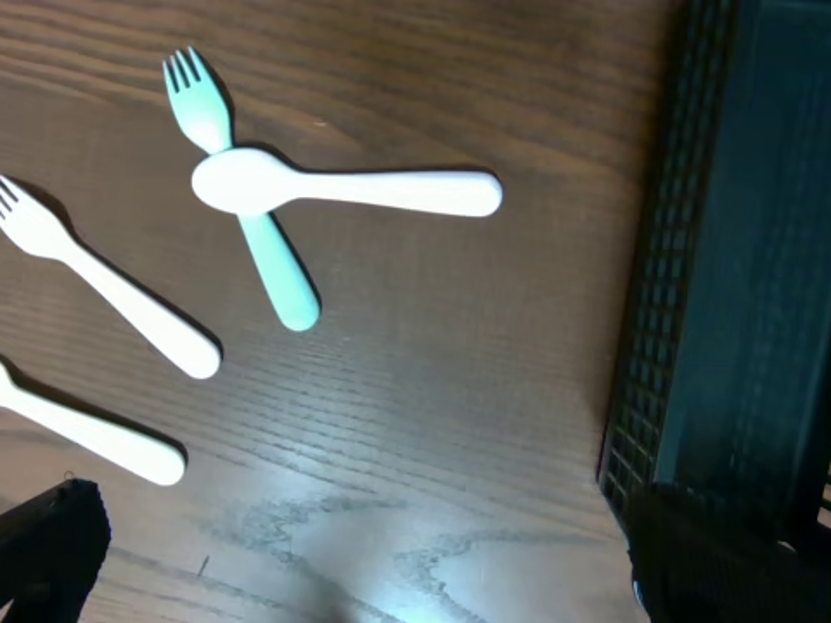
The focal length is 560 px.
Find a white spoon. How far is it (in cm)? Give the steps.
Location: (244, 182)
Endpoints: (193, 181), (497, 181)
Span in the image = 497 - 193 = 304 px
True span ≈ 15.7 cm
Distance from the camera = focal length × true span / span in the image = 560 × 15.7 / 304 = 28.9 cm
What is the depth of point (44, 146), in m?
0.302
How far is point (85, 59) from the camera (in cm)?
29.6
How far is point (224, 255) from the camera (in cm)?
30.1
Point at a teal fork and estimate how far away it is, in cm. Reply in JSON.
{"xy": [199, 104], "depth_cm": 28.8}
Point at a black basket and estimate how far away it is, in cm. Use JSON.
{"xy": [760, 388], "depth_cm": 28.4}
